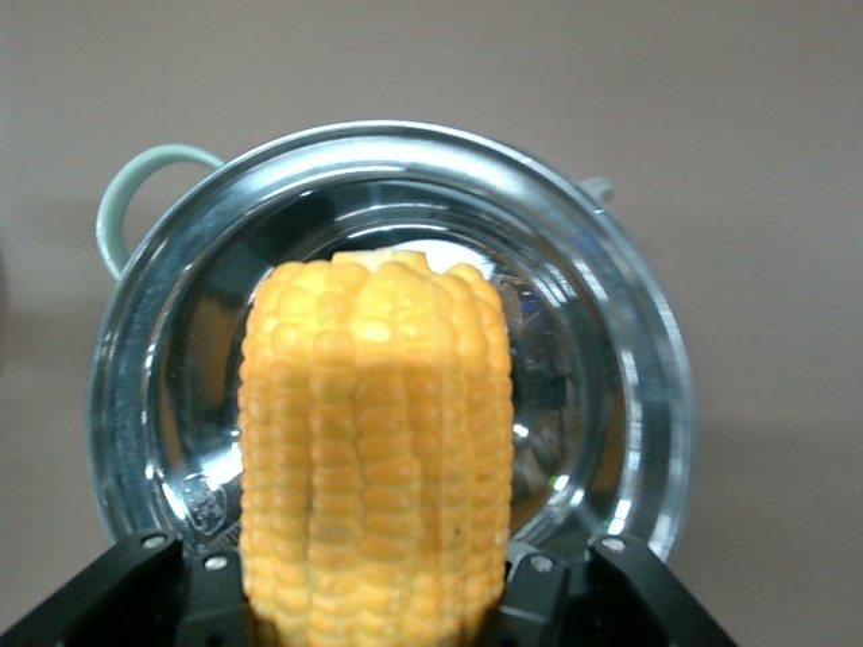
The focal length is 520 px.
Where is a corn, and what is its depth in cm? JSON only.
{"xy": [375, 387], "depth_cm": 8.0}
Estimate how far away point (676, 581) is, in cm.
9.3
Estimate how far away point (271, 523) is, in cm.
8.3
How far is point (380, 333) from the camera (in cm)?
8.1
